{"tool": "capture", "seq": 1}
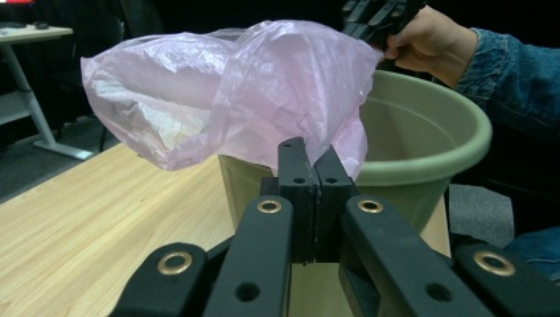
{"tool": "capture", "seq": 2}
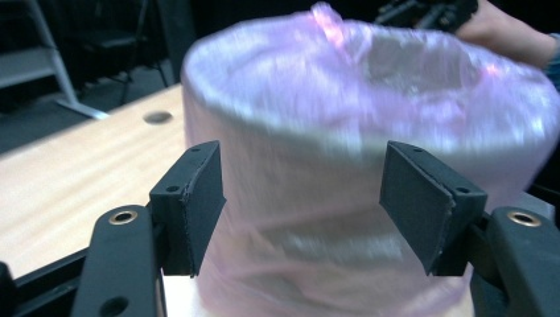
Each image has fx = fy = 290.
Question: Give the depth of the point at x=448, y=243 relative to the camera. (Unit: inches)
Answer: 2.9

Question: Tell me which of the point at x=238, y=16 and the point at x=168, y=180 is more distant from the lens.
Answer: point at x=238, y=16

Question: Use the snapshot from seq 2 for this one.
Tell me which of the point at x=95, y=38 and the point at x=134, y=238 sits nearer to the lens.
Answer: point at x=134, y=238

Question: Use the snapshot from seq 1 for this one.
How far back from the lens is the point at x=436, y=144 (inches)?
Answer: 9.9

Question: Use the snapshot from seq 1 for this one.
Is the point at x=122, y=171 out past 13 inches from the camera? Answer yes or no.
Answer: Yes.

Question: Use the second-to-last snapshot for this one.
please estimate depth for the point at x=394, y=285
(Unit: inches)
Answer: 2.0

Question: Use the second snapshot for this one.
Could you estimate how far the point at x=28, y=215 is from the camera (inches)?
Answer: 12.7

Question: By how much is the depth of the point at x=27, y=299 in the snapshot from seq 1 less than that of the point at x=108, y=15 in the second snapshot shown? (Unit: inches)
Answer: 68.3

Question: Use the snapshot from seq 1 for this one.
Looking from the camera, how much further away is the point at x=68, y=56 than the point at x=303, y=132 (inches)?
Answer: 73.6

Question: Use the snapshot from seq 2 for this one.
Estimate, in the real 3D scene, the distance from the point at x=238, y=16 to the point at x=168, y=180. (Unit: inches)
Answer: 57.6

